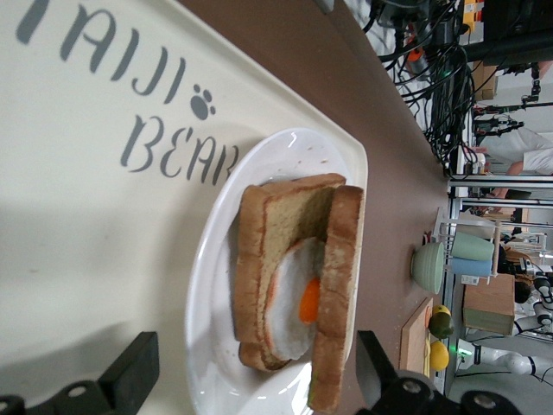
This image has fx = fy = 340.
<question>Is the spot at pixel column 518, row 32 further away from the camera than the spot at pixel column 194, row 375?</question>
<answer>yes</answer>
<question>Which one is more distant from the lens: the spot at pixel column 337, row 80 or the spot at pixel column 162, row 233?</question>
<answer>the spot at pixel column 337, row 80</answer>
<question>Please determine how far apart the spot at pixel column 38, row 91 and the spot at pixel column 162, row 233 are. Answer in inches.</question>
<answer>~3 inches</answer>
